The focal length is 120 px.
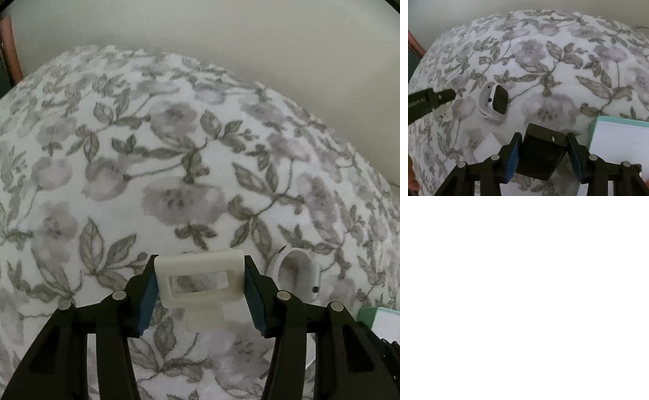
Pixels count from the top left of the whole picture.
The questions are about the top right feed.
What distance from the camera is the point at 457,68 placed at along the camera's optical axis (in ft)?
0.833

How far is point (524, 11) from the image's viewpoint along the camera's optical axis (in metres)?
0.299

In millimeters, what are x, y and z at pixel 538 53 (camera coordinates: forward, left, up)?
(201, -16, 81)

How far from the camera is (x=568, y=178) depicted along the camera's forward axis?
113 mm

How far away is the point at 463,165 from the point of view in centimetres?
6.5

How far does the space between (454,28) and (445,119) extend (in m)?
0.520

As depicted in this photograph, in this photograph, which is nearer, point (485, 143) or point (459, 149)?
point (485, 143)

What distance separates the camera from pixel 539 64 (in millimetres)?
189

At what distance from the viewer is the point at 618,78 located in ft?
0.470

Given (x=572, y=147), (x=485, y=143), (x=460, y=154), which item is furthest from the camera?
(x=460, y=154)

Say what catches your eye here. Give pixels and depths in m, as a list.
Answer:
- mint-edged tray (594,124): 0.105 m
- white-strapped smartwatch (496,102): 0.152 m
- white block (488,146): 0.128 m
- black box (541,153): 0.097 m

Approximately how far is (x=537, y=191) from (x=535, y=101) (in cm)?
12.4

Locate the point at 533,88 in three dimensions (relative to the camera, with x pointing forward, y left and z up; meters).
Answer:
(0.172, -0.007, 0.013)

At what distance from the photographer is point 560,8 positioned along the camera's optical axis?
26.7cm

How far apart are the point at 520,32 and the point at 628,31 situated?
0.276 meters

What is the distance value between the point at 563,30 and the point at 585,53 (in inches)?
3.21

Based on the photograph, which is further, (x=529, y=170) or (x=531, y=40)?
(x=531, y=40)

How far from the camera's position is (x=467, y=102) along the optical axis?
0.650 ft
